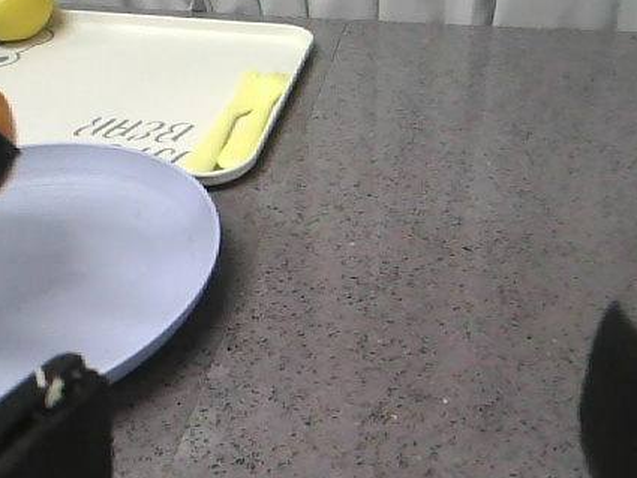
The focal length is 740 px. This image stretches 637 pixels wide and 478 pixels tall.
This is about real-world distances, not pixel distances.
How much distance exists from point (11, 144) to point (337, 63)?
1.233 feet

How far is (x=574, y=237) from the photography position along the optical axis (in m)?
0.440

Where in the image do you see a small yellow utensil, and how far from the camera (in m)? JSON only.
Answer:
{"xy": [233, 119], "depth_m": 0.549}

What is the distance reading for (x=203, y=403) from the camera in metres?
0.347

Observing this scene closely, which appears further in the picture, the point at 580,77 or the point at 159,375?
the point at 580,77

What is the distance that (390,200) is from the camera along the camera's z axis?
0.474 metres

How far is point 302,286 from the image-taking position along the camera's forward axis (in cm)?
41.0

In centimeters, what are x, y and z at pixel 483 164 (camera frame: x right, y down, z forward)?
(11.4, -5.2, 50.7)

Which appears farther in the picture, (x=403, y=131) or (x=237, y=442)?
(x=403, y=131)

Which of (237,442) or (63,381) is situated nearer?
(63,381)

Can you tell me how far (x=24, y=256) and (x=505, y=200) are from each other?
29.4 centimetres

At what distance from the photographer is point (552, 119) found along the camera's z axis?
55.5 cm

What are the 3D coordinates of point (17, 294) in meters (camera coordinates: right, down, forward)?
(-0.162, 0.030, 0.404)

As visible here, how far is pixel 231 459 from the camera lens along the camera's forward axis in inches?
12.73

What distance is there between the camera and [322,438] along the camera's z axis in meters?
0.331

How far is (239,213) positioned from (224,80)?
0.188 meters

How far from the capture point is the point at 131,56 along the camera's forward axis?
650mm

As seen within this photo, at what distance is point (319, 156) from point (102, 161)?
0.147 m
